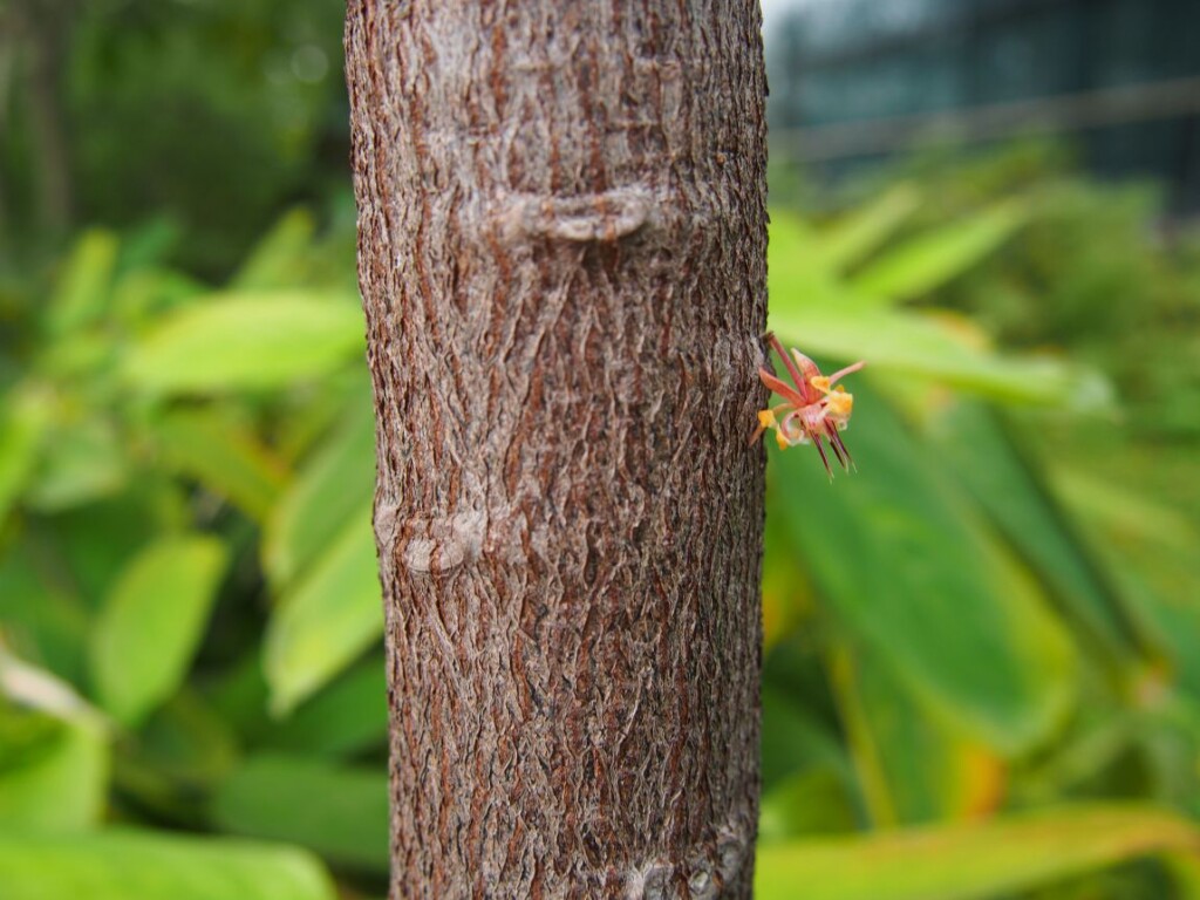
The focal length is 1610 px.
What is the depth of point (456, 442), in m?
0.196
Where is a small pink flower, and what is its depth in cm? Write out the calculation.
Pixel: (808, 406)
Edge pixels: (769, 333), (847, 470)
Size in pixels = √((847 - 769)² + (470 - 333)²) = 158 px
Physical size ≈ 2.0 cm
Distance from the camera = focal length × physical size / size in pixels = 1610 × 2.0 / 158 = 20.4 cm
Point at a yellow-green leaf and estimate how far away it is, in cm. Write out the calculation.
Pixel: (247, 343)
Edge pixels: (125, 365), (362, 324)
Size in pixels = √((362 - 125)² + (365 - 324)²) = 241 px
Physical size ≈ 6.6 cm
Distance from the camera = focal length × physical size / size in pixels = 1610 × 6.6 / 241 = 44.1 cm
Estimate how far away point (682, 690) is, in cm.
20.2
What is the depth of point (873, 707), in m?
0.416
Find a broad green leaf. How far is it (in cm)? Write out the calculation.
Pixel: (927, 583)
Edge pixels: (811, 449), (1045, 734)
Size in pixels = √((1045 - 811)² + (734 - 449)²) = 369 px
Physical size ≈ 8.8 cm
Distance from the camera = focal length × physical size / size in pixels = 1610 × 8.8 / 369 = 38.4 cm
